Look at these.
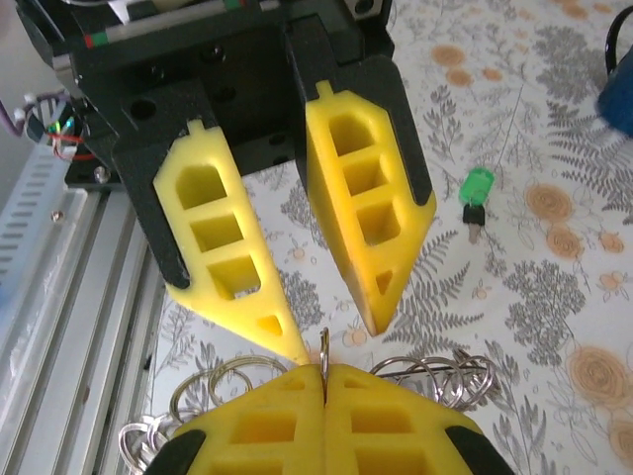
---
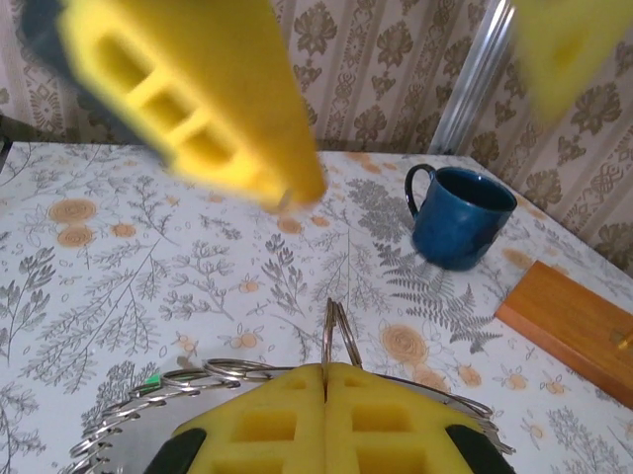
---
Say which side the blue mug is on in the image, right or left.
right

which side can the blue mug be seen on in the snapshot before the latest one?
right

